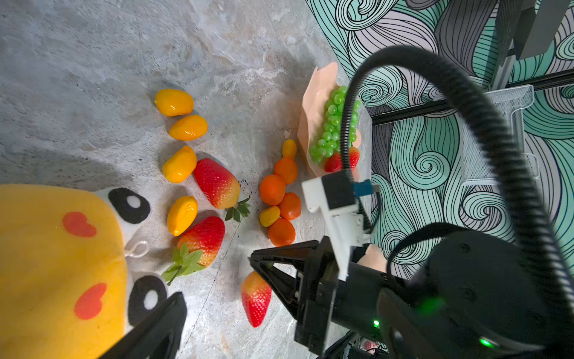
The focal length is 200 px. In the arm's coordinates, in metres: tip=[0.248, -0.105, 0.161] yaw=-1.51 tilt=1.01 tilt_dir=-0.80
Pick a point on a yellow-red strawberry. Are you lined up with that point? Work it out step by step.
Yellow-red strawberry: at (204, 237)
Spot straight below the gripper: (152, 255)
Gap right in the image: about 0.036 m
Gap up in the image: about 0.014 m
Image right, in the arm's axes = (cos(yaw), sin(yaw)) = (cos(-1.51), sin(-1.51)) = (0.061, -0.998)
Image up, in the arm's axes = (-sin(yaw), cos(yaw)) = (0.998, 0.061)
Move = gap right * image right + gap up * image up = 0.036 * (0.061, -0.998) + 0.014 * (0.998, 0.061) = (0.016, -0.035) m
Goal = tip + move = (0.248, -0.105) + (0.016, -0.035) = (0.264, -0.140) m
Length of the move = sqrt(0.016^2 + (-0.035)^2) = 0.038 m
Lined up (within 0.02 m)? 0.038 >= 0.02, so no
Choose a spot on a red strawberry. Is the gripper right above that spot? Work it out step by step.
Red strawberry: at (218, 182)
Spot straight below the gripper: (152, 255)
Gap right in the image: about 0.050 m
Gap up in the image: about 0.068 m
Image right, in the arm's axes = (cos(yaw), sin(yaw)) = (cos(-1.51), sin(-1.51)) = (0.061, -0.998)
Image up, in the arm's axes = (-sin(yaw), cos(yaw)) = (0.998, 0.061)
Move = gap right * image right + gap up * image up = 0.050 * (0.061, -0.998) + 0.068 * (0.998, 0.061) = (0.071, -0.046) m
Goal = tip + move = (0.248, -0.105) + (0.071, -0.046) = (0.319, -0.151) m
Length of the move = sqrt(0.071^2 + (-0.046)^2) = 0.085 m
Lined up (within 0.02 m)? 0.085 >= 0.02, so no
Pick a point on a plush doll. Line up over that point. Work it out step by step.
Plush doll: at (74, 299)
Spot straight below the gripper: (152, 255)
Gap right in the image: about -0.061 m
Gap up in the image: about 0.001 m
Image right, in the arm's axes = (cos(yaw), sin(yaw)) = (cos(-1.51), sin(-1.51)) = (0.061, -0.998)
Image up, in the arm's axes = (-sin(yaw), cos(yaw)) = (0.998, 0.061)
Move = gap right * image right + gap up * image up = -0.061 * (0.061, -0.998) + 0.001 * (0.998, 0.061) = (-0.003, 0.061) m
Goal = tip + move = (0.248, -0.105) + (-0.003, 0.061) = (0.245, -0.044) m
Length of the move = sqrt((-0.003)^2 + 0.061^2) = 0.061 m
Lined up to begin with (within 0.02 m)? 0.061 >= 0.02, so no
